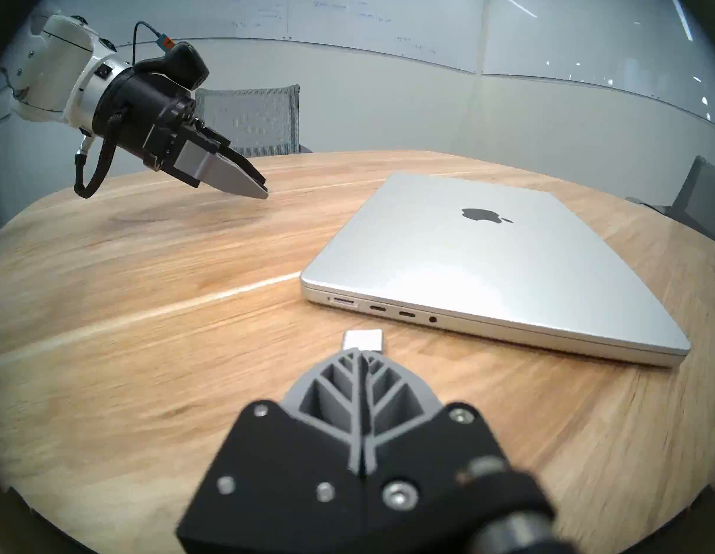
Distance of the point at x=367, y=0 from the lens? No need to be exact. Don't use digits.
one hundred sixty-one centimetres

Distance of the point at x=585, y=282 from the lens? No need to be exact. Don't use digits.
sixteen centimetres

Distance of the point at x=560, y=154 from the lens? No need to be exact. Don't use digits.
two hundred three centimetres

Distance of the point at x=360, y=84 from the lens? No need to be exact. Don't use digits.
one hundred ninety centimetres

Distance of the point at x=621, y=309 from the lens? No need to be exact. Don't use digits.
fourteen centimetres

